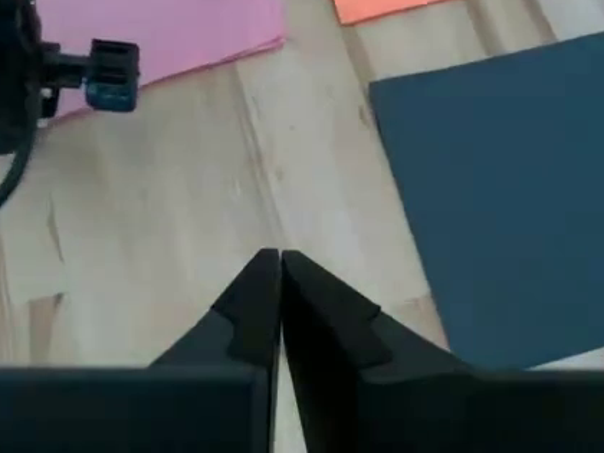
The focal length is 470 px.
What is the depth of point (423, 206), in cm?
36.0
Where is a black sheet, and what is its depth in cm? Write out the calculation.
Location: (541, 137)
Opposite edges: (535, 49), (601, 346)
Span in pixels = sqrt((601 - 535)**2 + (346 - 49)**2) = 304 px
Physical span ~ 23.7 cm
Depth = focal length * physical span / span in pixels = 470 * 23.7 / 304 = 36.6 cm
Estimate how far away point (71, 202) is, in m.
0.365
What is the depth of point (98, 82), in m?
0.299
